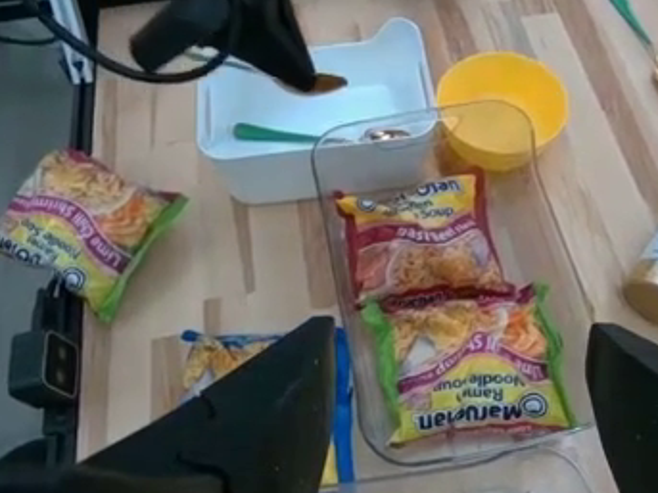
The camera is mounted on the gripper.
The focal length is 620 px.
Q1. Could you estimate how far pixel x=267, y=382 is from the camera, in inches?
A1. 3.2 inches

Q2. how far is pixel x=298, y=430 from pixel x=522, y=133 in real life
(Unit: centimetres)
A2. 46.7 centimetres

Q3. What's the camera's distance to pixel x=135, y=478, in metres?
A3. 0.045 metres

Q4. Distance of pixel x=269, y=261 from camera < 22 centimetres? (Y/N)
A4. N

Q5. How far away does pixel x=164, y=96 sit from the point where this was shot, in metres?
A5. 0.648 metres

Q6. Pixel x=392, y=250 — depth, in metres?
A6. 0.471 metres

